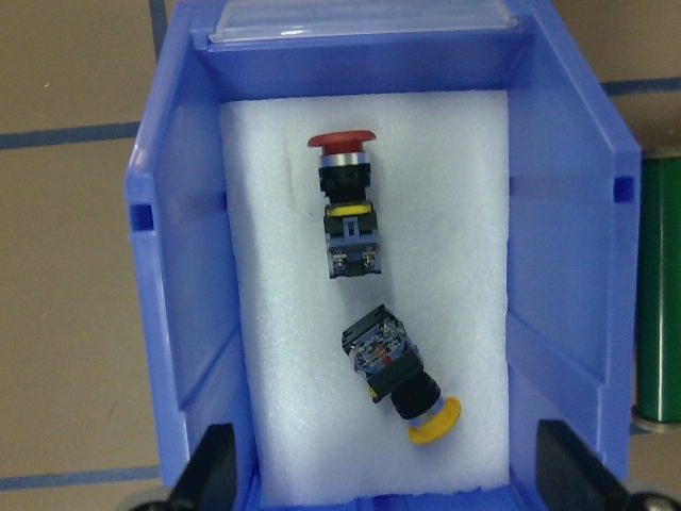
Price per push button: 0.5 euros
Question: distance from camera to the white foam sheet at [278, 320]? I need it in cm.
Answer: 31.1cm

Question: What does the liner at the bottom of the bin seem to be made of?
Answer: It seems to be made of white foam.

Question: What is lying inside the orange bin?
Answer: The bin is actually blue, and two push-button switches are lying inside it.

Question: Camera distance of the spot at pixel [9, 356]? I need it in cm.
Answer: 34.2cm

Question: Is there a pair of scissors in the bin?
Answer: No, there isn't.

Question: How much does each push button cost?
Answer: Each push button costs 0.5 euros.

